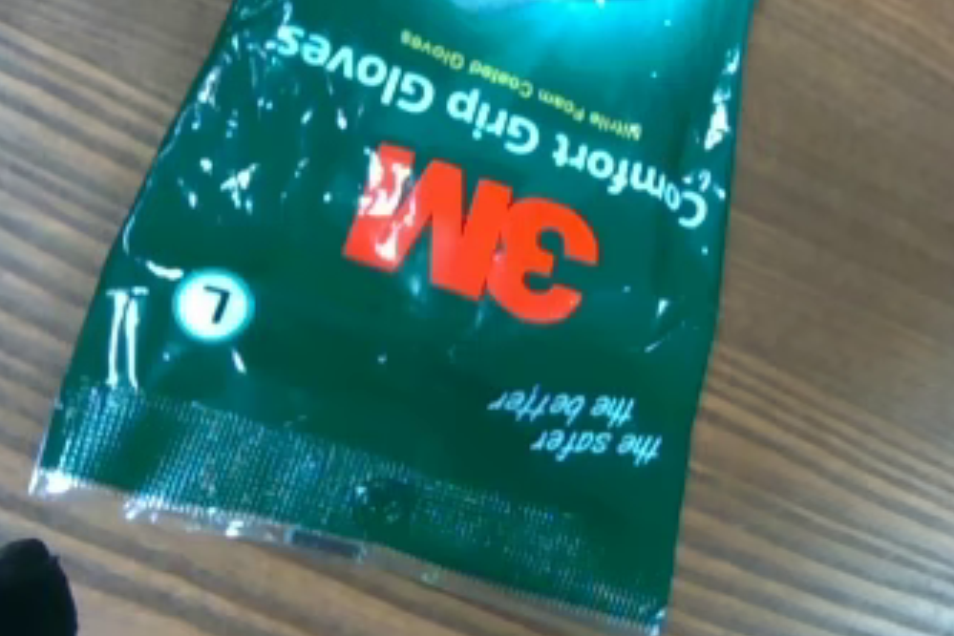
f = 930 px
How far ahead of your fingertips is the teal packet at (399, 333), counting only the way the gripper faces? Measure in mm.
110 millimetres.

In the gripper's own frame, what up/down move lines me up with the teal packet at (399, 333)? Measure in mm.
34 millimetres down.

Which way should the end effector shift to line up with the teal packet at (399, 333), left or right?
Left.

